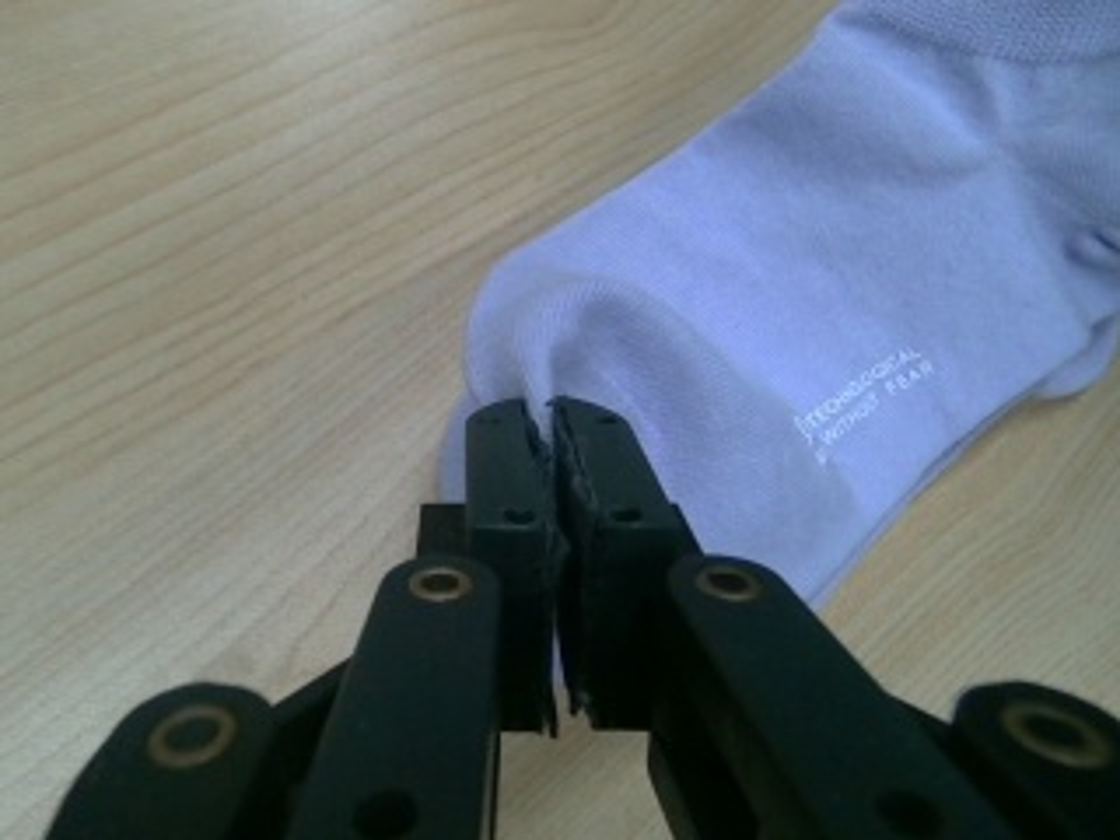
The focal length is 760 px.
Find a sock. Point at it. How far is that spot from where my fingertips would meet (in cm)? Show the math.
Where the fingertips would meet: at (527, 470), depth ≈ 11.4 cm
Sock: at (862, 274), depth ≈ 16.5 cm
Ahead = object depth − fingertip depth = 16.5 − 11.4 = 5.1 cm
Right of the fingertips ≈ 7.8 cm
Down from the fingertips ≈ -3.9 cm
Distance = √(ahead² + right² + down²) = √(5.1² + 7.8² + (-3.9)²) = 10.1 cm
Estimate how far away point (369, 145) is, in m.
0.193
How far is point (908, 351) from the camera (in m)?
0.165
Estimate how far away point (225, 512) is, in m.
0.151
